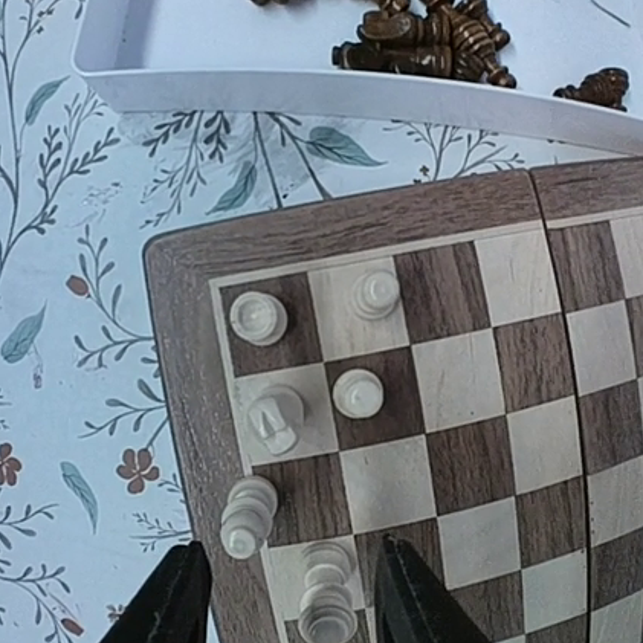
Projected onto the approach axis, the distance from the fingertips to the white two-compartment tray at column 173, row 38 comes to 6.9 inches.
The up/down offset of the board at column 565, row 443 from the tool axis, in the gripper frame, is 1.2 inches down.
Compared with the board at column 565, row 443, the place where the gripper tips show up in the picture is lower.
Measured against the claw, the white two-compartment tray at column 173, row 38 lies left.
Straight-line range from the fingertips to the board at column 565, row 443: 4.9 inches.
